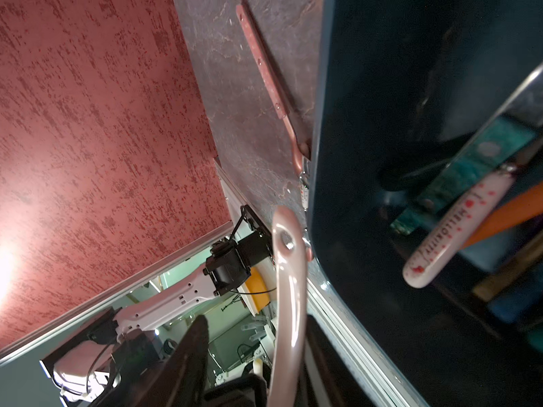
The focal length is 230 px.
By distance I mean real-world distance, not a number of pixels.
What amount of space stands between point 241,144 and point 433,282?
342mm

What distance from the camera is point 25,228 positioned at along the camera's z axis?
19.82 inches

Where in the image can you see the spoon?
[285, 281]

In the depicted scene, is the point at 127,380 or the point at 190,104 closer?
the point at 127,380

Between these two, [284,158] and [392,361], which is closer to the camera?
[392,361]

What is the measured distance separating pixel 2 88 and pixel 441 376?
68.9 centimetres

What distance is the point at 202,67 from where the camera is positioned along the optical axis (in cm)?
41.6

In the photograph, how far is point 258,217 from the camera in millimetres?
541

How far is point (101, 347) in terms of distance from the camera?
1.213 feet

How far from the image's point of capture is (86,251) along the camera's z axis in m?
0.62

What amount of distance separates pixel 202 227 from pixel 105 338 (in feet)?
1.55

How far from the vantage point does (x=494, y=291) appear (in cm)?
13.5

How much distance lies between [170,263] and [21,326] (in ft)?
1.47

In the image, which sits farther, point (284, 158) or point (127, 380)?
point (284, 158)

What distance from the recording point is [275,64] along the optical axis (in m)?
0.23

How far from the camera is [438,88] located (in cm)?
12.2

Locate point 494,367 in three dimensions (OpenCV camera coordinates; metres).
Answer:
(0.124, 0.086, 0.141)

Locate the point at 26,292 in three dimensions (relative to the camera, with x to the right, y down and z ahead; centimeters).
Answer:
(-69.0, 23.4, 58.8)
